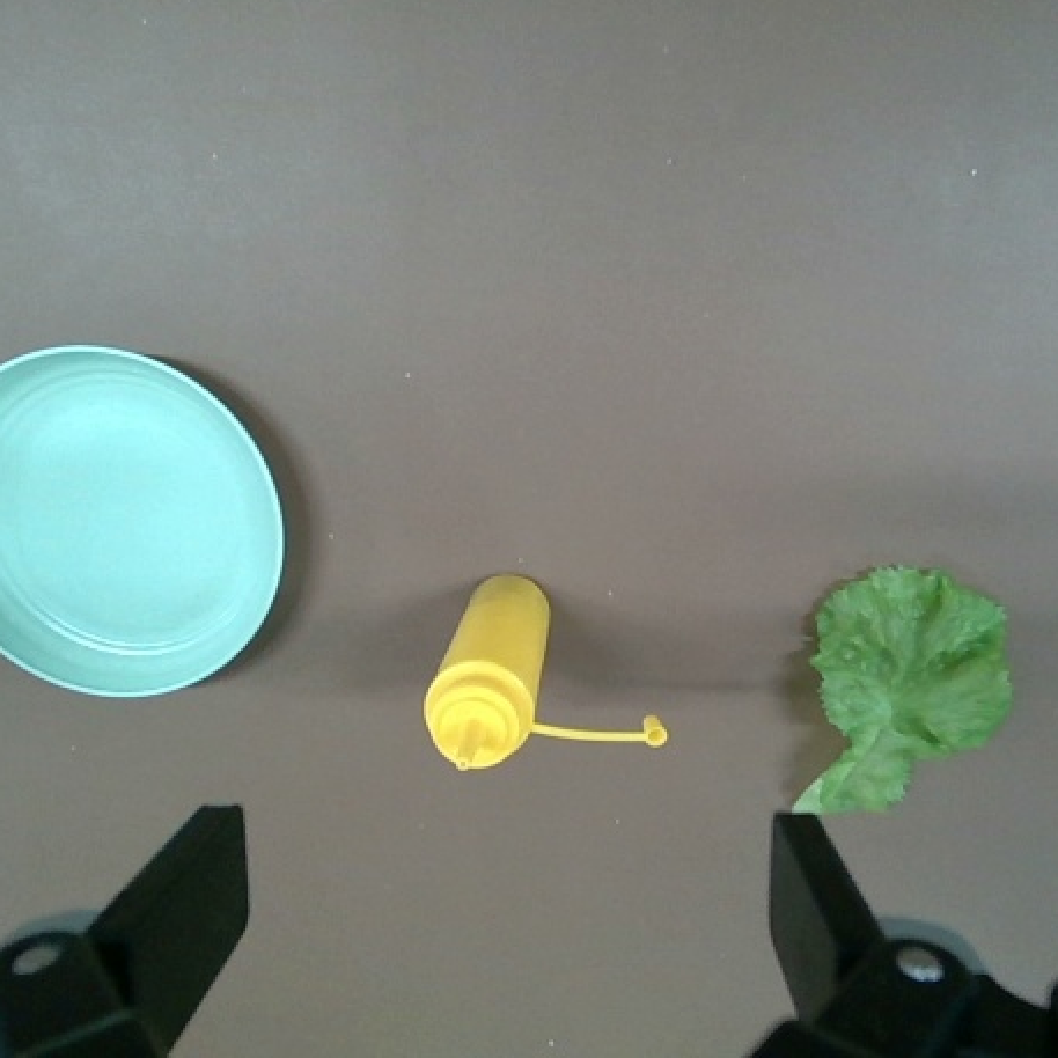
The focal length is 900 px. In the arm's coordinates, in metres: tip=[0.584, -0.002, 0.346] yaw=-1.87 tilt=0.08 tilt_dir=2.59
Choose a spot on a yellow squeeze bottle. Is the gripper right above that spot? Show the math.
Yellow squeeze bottle: at (485, 688)
Where the gripper would land: (561, 493)
Gap right in the image ≈ -0.029 m
Gap up in the image ≈ -0.056 m
Image right, in the arm's axes = (cos(yaw), sin(yaw)) = (cos(-1.87), sin(-1.87)) = (-0.295, -0.956)
Image up, in the arm's axes = (-sin(yaw), cos(yaw)) = (0.956, -0.295)
Move = gap right · image right + gap up · image up = -0.029 · (-0.295, -0.956) + (-0.056) · (0.956, -0.295) = (-0.045, 0.044) m
New position = tip + move = (0.584, -0.002) + (-0.045, 0.044) = (0.539, 0.042) m
Length of the move = √((-0.045)² + 0.044²) = 0.063 m
Lined up (within 0.02 m)? 0.063 ≥ 0.02, so no
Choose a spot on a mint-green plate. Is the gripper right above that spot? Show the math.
Mint-green plate: at (103, 512)
Where the gripper would land: (561, 493)
Gap right in the image ≈ -0.259 m
Gap up in the image ≈ -0.007 m
Image right, in the arm's axes = (cos(yaw), sin(yaw)) = (cos(-1.87), sin(-1.87)) = (-0.295, -0.956)
Image up, in the arm's axes = (-sin(yaw), cos(yaw)) = (0.956, -0.295)
Move = gap right · image right + gap up · image up = -0.259 · (-0.295, -0.956) + (-0.007) · (0.956, -0.295) = (0.070, 0.250) m
New position = tip + move = (0.584, -0.002) + (0.070, 0.250) = (0.654, 0.248) m
Length of the move = √(0.070² + 0.250²) = 0.260 m
Lined up (within 0.02 m)? 0.260 ≥ 0.02, so no
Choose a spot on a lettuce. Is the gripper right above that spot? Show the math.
Lettuce: at (910, 647)
Where the gripper would land: (561, 493)
Gap right in the image ≈ 0.199 m
Gap up in the image ≈ -0.090 m
Image right, in the arm's axes = (cos(yaw), sin(yaw)) = (cos(-1.87), sin(-1.87)) = (-0.295, -0.956)
Image up, in the arm's axes = (-sin(yaw), cos(yaw)) = (0.956, -0.295)
Move = gap right · image right + gap up · image up = 0.199 · (-0.295, -0.956) + (-0.090) · (0.956, -0.295) = (-0.145, -0.164) m
New position = tip + move = (0.584, -0.002) + (-0.145, -0.164) = (0.439, -0.166) m
Length of the move = √((-0.145)² + (-0.164)²) = 0.219 m
Lined up (within 0.02 m)? 0.219 ≥ 0.02, so no
